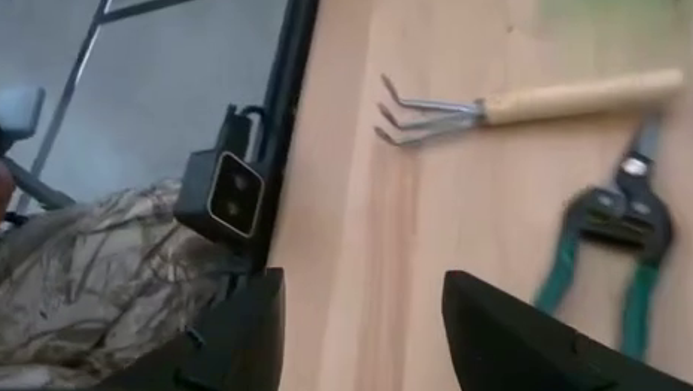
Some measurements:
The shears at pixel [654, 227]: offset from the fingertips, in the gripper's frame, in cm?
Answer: 14 cm to the right / 3 cm down / 11 cm forward
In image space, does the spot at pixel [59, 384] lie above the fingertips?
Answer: no
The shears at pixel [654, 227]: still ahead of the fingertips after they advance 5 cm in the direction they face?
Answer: yes
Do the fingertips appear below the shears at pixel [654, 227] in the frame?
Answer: yes
